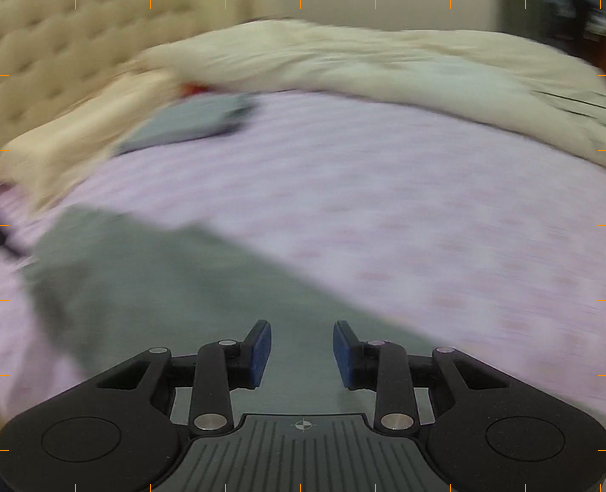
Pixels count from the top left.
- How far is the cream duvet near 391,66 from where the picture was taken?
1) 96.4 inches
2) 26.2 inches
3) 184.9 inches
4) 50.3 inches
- 2
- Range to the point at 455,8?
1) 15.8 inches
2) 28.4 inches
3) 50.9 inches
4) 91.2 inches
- 3
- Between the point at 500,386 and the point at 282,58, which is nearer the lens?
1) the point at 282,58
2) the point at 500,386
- 2
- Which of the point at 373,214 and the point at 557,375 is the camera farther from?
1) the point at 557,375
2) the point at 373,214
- 2
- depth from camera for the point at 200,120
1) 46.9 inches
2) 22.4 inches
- 2
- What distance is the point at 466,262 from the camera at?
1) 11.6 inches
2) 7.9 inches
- 1
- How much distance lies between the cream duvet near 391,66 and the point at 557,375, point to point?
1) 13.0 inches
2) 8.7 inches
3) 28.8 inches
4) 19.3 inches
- 3
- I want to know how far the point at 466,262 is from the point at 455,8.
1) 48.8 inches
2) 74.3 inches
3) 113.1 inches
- 2
